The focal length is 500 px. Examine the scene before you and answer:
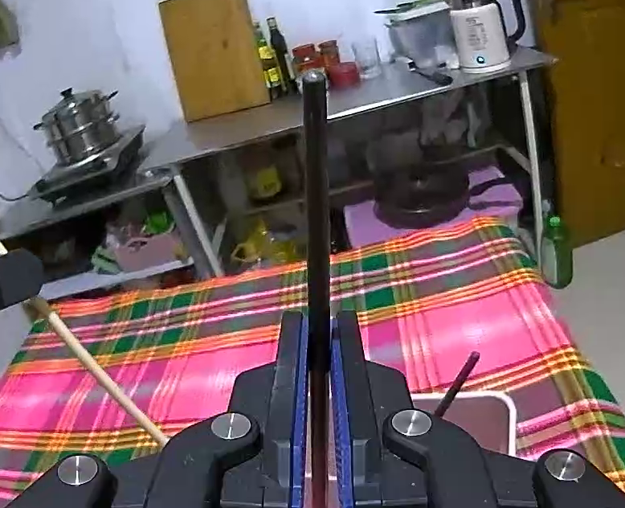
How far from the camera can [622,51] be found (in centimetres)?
123.6

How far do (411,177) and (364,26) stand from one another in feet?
1.757

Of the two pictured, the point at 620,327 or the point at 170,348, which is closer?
the point at 170,348

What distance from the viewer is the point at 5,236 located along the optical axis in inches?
53.02

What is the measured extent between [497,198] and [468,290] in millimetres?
949

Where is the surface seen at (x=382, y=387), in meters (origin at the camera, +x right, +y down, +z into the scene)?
(0.014, 0.027, 0.096)

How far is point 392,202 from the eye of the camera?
1.462 metres

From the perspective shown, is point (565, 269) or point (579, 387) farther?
point (565, 269)

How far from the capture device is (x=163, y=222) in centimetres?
140.6

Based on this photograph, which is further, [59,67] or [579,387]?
[59,67]

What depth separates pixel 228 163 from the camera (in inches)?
63.29

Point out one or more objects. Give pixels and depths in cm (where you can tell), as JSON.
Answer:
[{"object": "black chopstick", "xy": [315, 225]}, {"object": "pink utensil holder", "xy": [482, 415], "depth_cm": 25.9}]

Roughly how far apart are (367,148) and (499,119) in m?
0.468

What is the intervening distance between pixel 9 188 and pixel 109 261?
521 millimetres

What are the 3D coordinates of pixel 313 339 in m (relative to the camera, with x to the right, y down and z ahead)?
(0.000, 0.020, 0.112)

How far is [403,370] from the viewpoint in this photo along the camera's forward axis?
0.472 metres

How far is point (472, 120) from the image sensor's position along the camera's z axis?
1.560 m

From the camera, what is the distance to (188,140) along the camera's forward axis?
1.436 m
